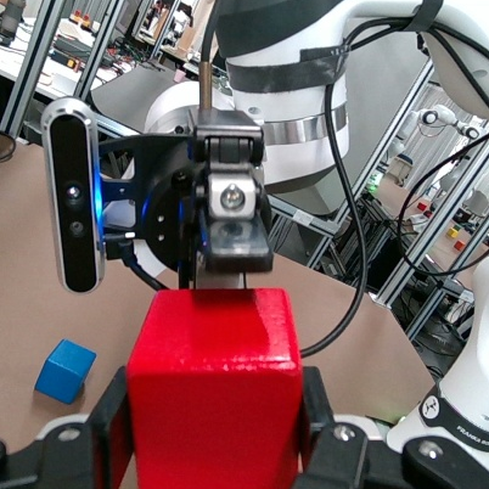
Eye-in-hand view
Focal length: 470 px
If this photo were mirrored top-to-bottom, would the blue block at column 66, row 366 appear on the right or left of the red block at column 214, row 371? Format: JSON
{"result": "left"}
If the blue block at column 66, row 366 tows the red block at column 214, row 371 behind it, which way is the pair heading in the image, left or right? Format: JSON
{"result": "left"}
